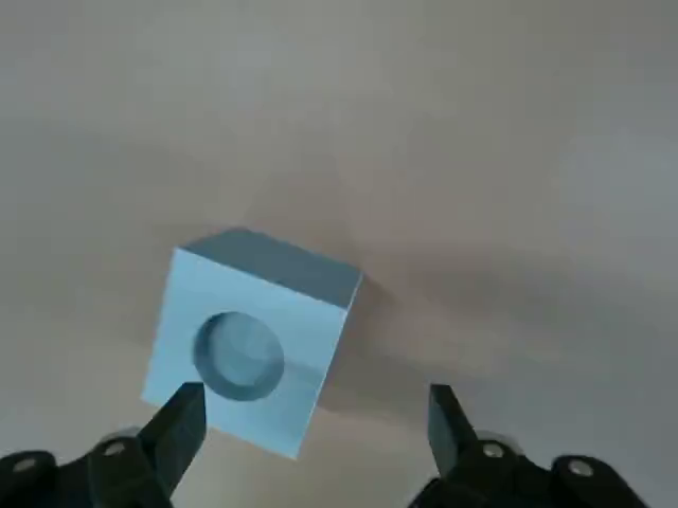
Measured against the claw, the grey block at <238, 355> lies left.
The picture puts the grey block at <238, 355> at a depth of 22.4 cm.
